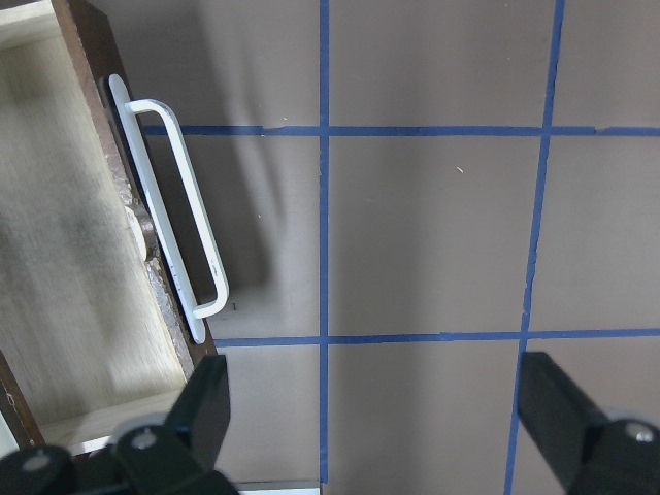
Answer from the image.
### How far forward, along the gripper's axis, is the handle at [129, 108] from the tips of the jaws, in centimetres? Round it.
about 20 centimetres

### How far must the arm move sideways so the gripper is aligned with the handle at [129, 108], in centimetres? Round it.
left: 16 centimetres

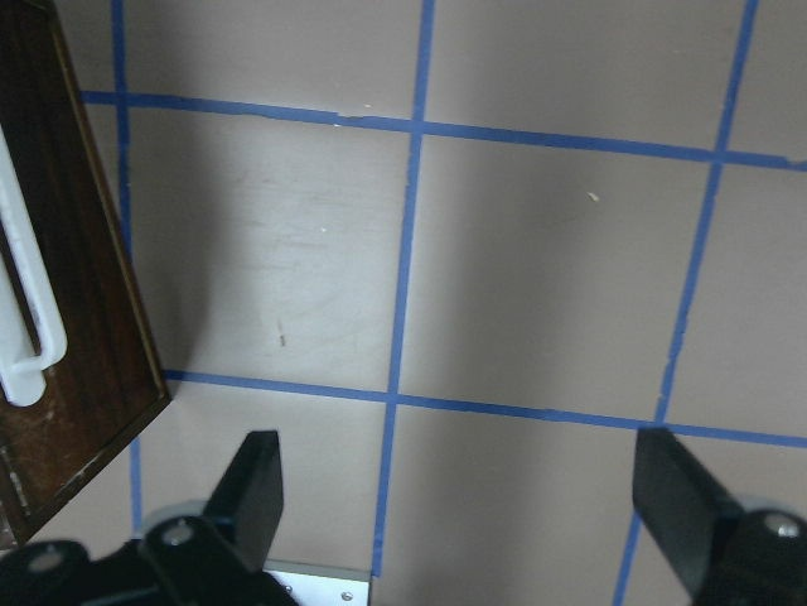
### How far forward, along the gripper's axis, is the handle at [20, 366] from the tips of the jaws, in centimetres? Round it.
about 18 centimetres

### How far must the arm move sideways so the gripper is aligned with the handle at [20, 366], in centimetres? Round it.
left: 25 centimetres

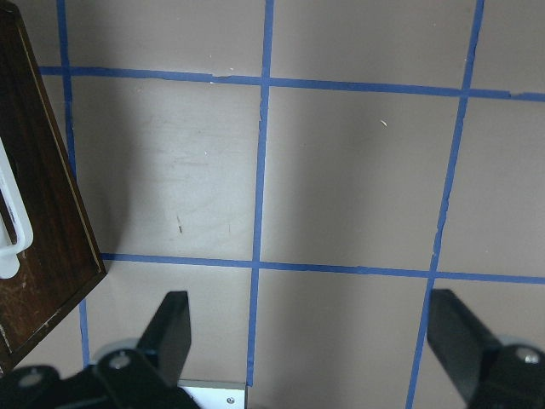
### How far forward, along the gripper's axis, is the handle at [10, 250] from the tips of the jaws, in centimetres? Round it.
about 18 centimetres

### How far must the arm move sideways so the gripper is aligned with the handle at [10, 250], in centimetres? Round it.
left: 25 centimetres

